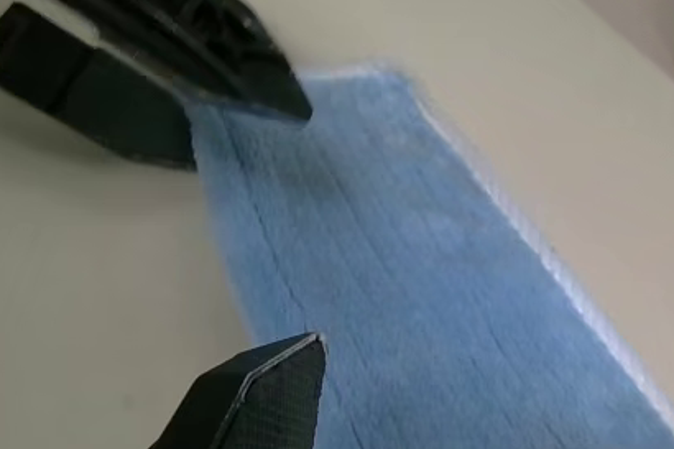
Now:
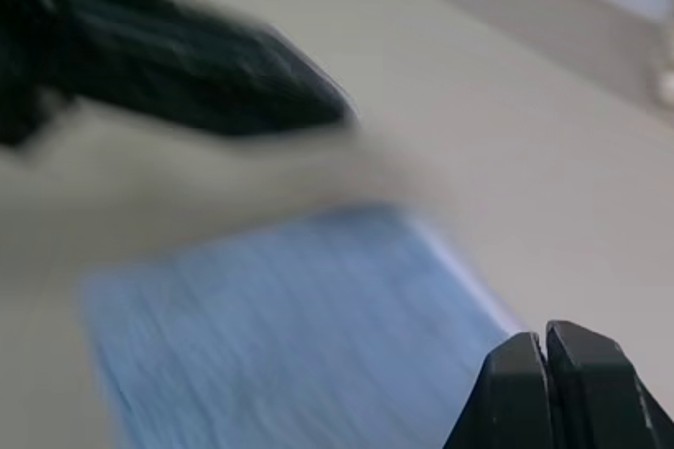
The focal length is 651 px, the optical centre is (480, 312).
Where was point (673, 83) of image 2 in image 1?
out of view
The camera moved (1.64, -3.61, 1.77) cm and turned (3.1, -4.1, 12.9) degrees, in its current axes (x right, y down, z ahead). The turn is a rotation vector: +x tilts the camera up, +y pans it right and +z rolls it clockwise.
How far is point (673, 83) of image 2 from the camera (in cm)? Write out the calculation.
Same point in image 1: out of view, so can't triangulate
Depth: about 46.6 cm
